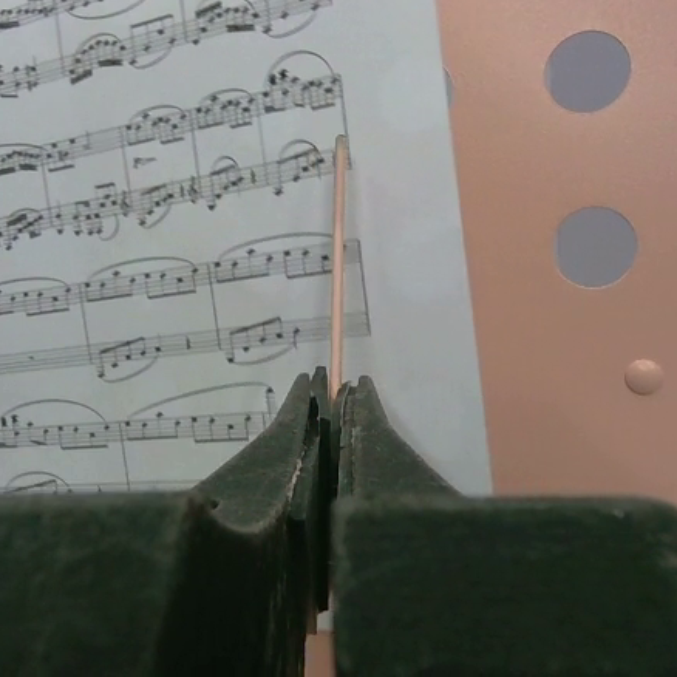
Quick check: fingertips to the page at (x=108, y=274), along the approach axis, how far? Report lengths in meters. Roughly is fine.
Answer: 0.05 m
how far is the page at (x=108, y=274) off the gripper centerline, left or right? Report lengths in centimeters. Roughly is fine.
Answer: left by 7 cm
